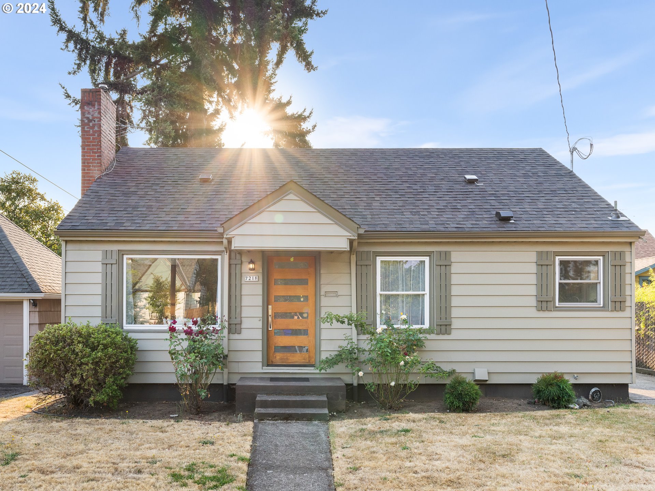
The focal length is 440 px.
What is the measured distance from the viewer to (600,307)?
25.5 feet

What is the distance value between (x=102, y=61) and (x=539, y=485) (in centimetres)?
1978

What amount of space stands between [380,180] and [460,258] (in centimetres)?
256

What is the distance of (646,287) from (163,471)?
1361 centimetres

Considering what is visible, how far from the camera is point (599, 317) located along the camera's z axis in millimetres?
7695

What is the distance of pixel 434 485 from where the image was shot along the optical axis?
13.2 feet

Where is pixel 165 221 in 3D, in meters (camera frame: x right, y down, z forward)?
(-2.84, -0.41, 7.62)

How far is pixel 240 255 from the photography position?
295 inches

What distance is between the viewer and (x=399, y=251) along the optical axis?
7.71 meters

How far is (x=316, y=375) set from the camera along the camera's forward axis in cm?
739

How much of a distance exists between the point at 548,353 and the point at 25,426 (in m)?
8.14

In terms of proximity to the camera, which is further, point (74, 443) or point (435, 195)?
point (435, 195)

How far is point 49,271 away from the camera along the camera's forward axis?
37.1 ft

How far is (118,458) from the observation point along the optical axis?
4.63 meters

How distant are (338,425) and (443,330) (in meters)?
2.70

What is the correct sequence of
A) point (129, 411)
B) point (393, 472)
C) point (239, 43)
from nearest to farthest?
point (393, 472) → point (129, 411) → point (239, 43)

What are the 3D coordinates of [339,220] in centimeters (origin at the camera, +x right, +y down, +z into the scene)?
(20, -40, 702)

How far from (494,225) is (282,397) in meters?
4.69

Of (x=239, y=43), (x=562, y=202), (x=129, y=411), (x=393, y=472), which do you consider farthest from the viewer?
(x=239, y=43)

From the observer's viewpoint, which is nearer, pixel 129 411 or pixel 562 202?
pixel 129 411

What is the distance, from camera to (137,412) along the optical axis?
6.74m

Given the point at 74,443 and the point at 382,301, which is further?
the point at 382,301

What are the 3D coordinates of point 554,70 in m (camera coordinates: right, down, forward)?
(4.85, -3.74, 9.30)
